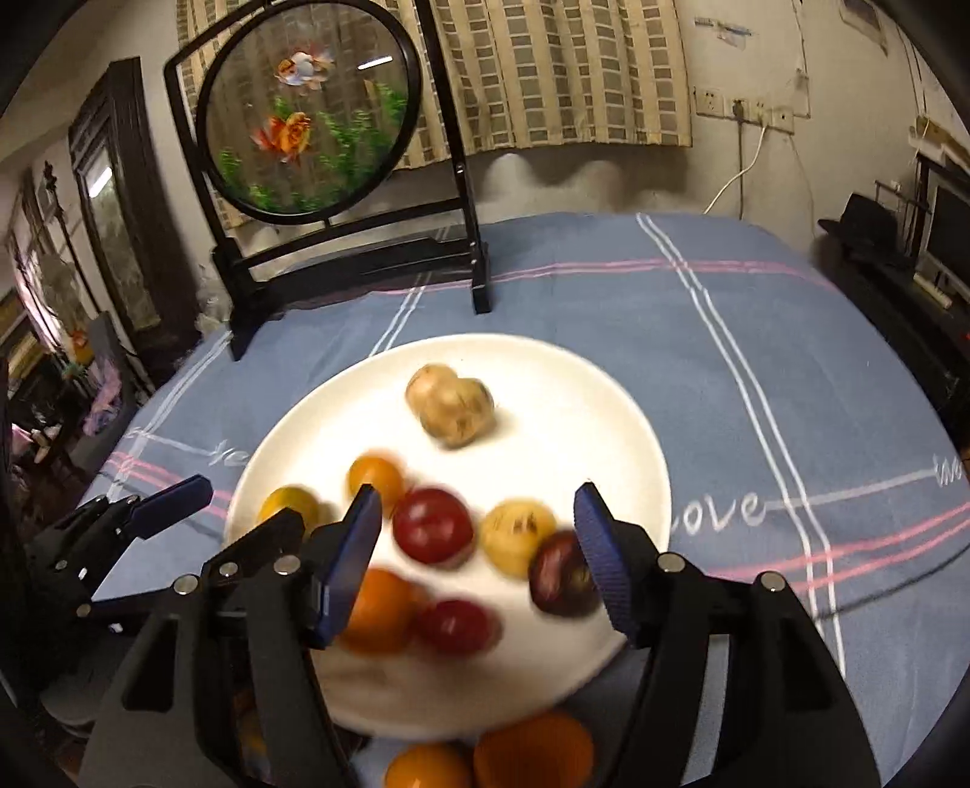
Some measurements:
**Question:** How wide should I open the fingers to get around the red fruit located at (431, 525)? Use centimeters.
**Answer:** 4.2

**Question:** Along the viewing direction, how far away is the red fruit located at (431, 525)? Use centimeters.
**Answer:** 15.8

